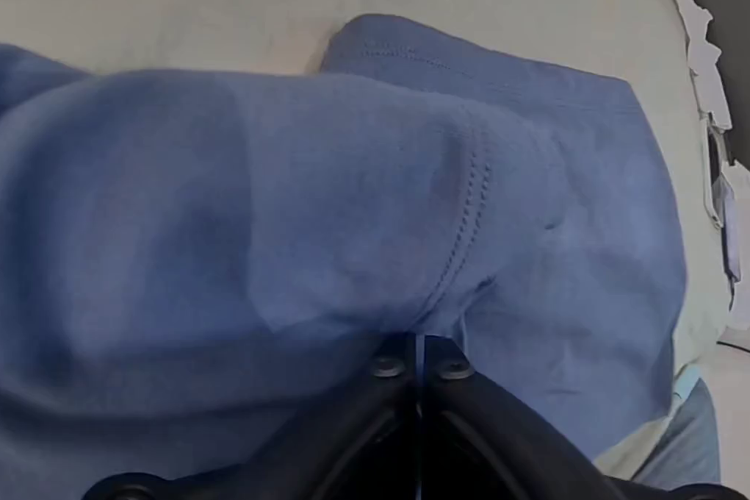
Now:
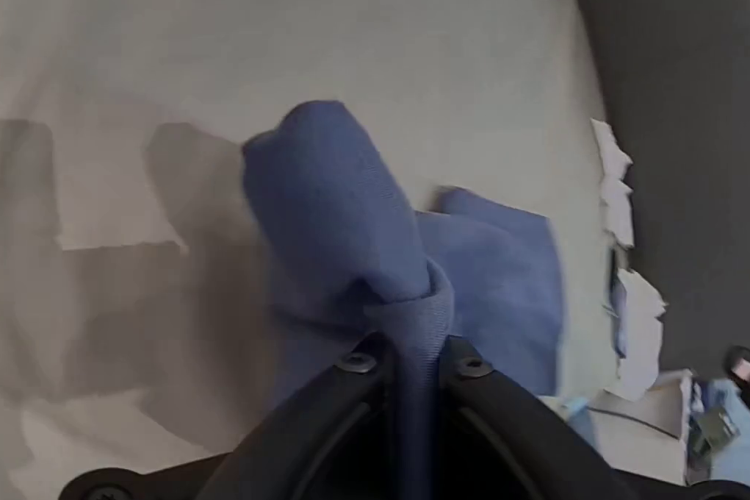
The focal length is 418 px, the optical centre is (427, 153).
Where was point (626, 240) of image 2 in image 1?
[723, 122]
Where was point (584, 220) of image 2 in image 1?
[673, 96]
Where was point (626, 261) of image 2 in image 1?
[726, 150]
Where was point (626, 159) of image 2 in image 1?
[705, 15]
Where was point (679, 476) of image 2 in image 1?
out of view
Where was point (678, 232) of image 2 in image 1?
out of view
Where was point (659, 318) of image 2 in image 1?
out of view
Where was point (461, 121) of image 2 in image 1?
out of view
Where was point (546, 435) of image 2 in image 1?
on the gripper
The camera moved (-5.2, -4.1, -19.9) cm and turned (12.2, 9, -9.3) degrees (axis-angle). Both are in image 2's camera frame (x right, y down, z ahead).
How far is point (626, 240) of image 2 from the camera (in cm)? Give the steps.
Match in image 1: (723, 122)
Lens distortion: too large to triangulate
Estimated depth ~ 81.8 cm
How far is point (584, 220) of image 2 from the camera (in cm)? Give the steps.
Match in image 1: (673, 96)
Lens distortion: too large to triangulate
Estimated depth ~ 64.6 cm
